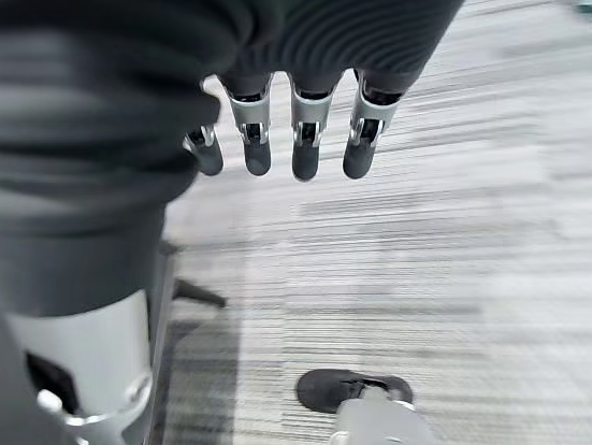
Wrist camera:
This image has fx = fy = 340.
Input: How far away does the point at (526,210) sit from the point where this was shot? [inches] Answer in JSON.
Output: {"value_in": 23.4}
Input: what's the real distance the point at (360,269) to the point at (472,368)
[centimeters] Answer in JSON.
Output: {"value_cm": 22.8}
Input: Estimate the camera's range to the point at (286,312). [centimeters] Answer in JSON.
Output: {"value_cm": 61.2}
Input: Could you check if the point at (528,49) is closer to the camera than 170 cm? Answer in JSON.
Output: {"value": true}
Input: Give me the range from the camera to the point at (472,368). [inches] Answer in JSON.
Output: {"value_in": 20.4}
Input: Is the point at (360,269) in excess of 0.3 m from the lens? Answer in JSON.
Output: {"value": true}
